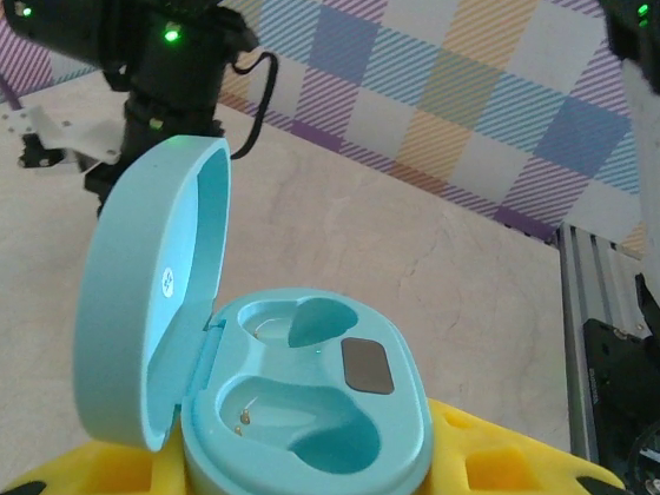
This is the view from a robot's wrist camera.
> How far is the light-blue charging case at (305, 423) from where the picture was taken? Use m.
0.072 m
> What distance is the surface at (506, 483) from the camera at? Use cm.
6.7 cm
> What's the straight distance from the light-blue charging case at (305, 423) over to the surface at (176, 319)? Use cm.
3.5 cm
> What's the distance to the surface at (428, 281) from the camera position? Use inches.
20.0 in
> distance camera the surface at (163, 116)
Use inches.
11.1 in
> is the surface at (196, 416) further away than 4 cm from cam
yes
